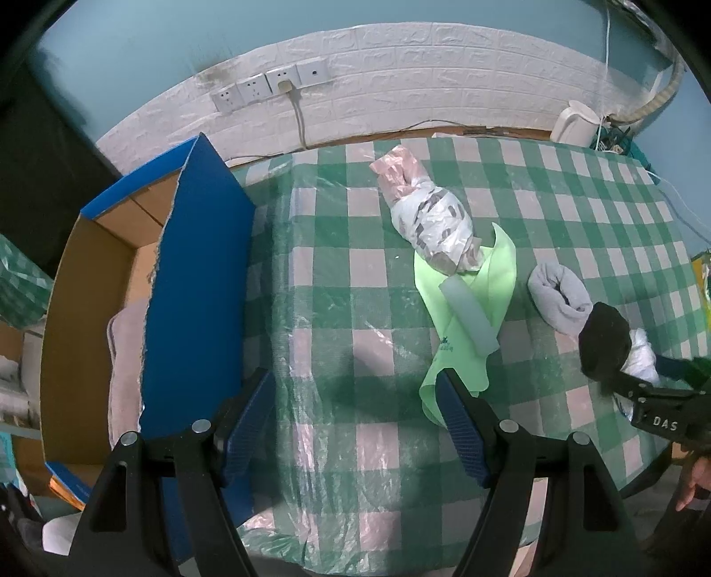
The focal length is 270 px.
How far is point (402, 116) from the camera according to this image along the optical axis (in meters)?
0.711

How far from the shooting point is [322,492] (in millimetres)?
161

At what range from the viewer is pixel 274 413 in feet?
0.633

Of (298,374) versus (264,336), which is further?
(264,336)

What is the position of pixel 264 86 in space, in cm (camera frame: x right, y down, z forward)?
(-24.8, -58.9, 55.8)

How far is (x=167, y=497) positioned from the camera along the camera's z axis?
8.6cm

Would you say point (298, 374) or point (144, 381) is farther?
point (298, 374)

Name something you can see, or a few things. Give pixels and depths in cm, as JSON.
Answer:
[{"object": "desk", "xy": [338, 284], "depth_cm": 21.8}, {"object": "grey-pink folded soft cushion", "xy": [127, 355], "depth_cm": 19.1}]

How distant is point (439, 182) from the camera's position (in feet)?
0.826

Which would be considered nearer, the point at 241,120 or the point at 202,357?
the point at 202,357

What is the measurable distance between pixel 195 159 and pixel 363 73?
66.7 cm

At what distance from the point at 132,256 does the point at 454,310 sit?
0.412 m

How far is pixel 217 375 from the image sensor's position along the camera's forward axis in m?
0.174

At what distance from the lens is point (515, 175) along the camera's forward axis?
0.807 ft

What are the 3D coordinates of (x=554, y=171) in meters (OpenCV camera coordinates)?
(0.248, -0.157, 0.242)

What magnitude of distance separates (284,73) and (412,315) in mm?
737

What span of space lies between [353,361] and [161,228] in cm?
28.6

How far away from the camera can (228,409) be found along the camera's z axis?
0.261 ft
